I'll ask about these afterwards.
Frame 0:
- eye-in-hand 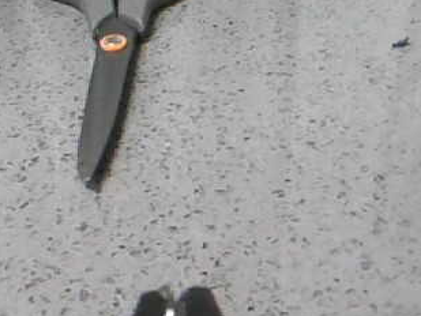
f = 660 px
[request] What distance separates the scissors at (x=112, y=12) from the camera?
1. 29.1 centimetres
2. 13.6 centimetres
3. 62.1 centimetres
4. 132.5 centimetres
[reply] 1. 29.1 centimetres
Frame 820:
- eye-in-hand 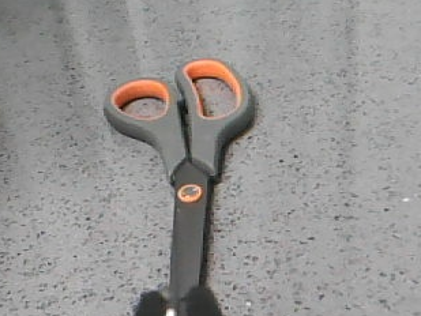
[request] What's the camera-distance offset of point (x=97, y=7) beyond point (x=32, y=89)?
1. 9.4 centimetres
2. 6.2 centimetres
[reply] 1. 9.4 centimetres
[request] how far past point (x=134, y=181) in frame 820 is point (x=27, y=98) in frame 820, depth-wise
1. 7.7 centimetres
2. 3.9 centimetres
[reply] 1. 7.7 centimetres
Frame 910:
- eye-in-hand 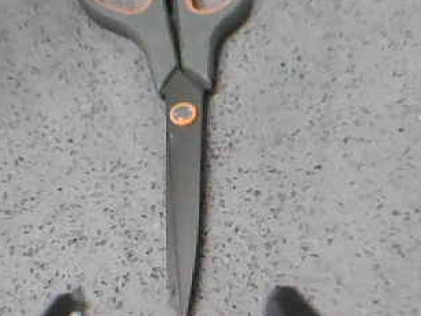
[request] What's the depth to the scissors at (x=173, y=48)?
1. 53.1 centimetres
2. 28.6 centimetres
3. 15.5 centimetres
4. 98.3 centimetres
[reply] 2. 28.6 centimetres
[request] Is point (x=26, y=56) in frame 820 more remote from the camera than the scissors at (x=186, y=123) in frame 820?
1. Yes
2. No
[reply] 1. Yes
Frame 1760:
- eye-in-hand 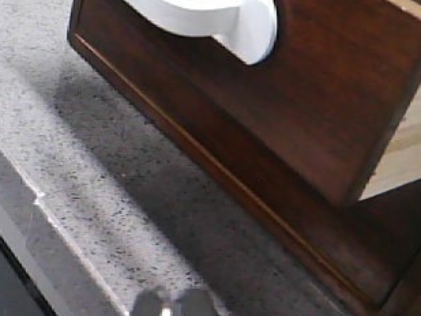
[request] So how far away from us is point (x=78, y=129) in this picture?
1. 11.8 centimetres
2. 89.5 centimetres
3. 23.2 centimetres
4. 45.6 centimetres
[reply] 4. 45.6 centimetres
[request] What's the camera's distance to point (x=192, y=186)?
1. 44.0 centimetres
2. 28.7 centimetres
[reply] 1. 44.0 centimetres
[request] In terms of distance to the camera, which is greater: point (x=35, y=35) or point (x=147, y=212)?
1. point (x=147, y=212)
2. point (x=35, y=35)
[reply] 2. point (x=35, y=35)
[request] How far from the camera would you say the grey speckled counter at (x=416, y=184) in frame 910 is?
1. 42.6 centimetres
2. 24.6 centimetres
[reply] 2. 24.6 centimetres
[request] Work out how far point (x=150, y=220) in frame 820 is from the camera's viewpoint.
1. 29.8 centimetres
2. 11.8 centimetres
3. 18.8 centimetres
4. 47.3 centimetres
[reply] 1. 29.8 centimetres
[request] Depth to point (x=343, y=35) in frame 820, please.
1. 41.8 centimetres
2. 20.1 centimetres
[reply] 1. 41.8 centimetres
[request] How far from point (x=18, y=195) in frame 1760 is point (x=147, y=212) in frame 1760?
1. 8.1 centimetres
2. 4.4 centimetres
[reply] 1. 8.1 centimetres
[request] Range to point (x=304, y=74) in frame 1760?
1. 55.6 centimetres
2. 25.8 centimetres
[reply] 2. 25.8 centimetres
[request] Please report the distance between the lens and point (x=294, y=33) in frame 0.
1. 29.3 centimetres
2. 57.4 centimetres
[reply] 1. 29.3 centimetres
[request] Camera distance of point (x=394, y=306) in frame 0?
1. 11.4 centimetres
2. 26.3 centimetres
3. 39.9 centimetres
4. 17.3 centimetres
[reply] 4. 17.3 centimetres
